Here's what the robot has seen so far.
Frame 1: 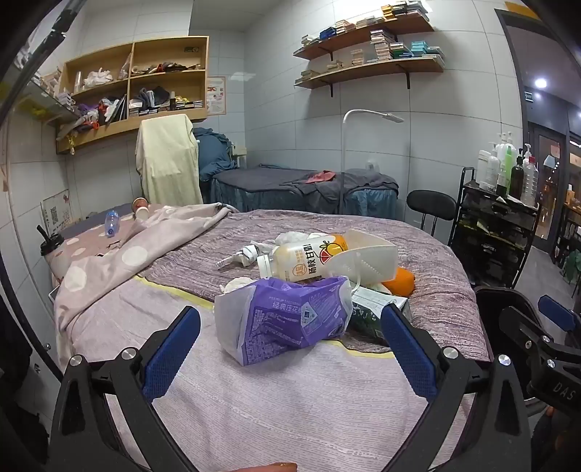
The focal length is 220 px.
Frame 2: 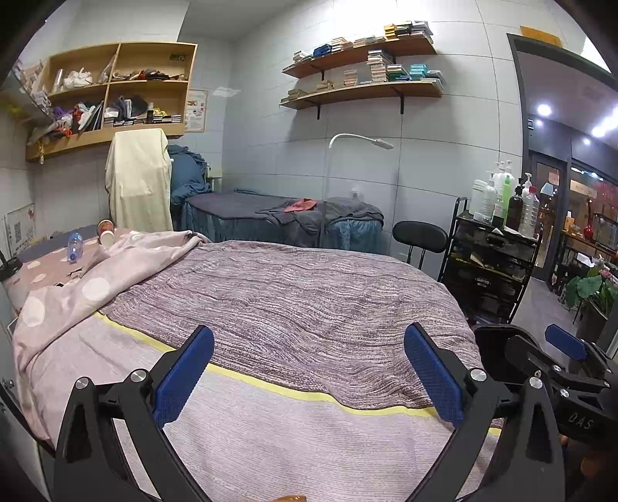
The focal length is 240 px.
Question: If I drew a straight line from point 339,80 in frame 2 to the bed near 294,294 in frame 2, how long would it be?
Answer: 156.8 cm

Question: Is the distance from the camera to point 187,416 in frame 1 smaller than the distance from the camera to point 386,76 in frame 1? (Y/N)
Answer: Y

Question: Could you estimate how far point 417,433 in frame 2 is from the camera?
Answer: 14.7 cm

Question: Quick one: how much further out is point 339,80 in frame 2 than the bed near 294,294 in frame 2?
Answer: 86.3 cm

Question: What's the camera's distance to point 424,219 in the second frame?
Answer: 124.2 cm

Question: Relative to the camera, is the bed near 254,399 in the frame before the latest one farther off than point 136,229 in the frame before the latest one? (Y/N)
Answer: N

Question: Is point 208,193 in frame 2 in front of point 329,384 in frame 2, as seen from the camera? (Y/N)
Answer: N

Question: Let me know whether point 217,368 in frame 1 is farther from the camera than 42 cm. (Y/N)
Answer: N

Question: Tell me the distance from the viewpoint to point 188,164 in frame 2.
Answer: 219.5 cm

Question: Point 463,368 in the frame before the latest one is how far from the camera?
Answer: 5.1 cm

